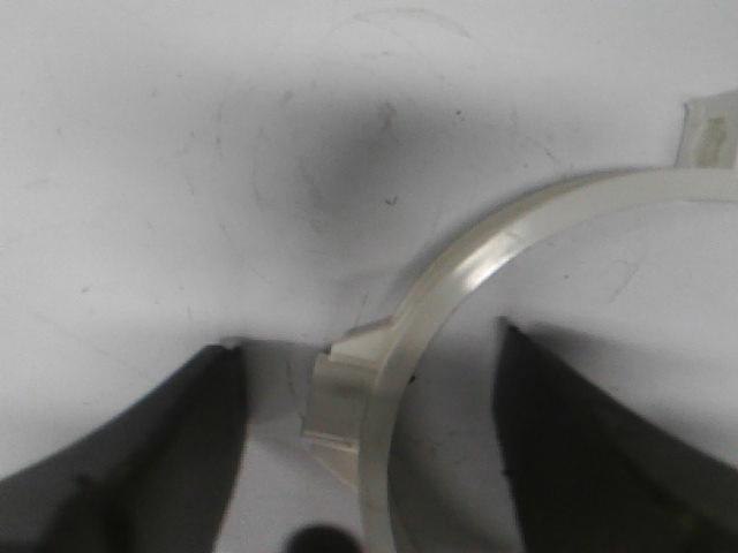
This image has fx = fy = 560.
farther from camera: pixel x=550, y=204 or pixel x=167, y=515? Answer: Pixel x=550, y=204
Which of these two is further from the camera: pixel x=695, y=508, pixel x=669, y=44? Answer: Pixel x=669, y=44
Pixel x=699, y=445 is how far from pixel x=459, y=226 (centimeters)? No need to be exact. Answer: 7 cm
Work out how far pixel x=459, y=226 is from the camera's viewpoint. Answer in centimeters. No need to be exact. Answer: 12 cm
